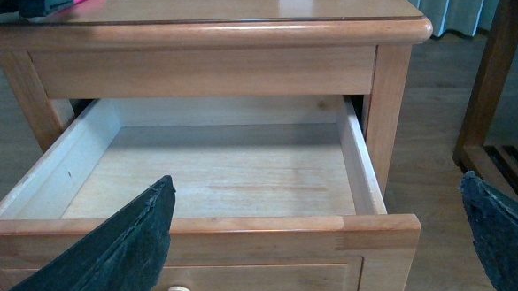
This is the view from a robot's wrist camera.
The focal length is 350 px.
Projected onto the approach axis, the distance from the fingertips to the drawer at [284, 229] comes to 9.5 cm.
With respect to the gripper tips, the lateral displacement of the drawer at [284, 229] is 0.8 cm to the left.
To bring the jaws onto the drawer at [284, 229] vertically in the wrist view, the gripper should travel 13.0 cm down.
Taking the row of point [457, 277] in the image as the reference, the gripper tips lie above it.
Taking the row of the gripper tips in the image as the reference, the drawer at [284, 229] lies below it.
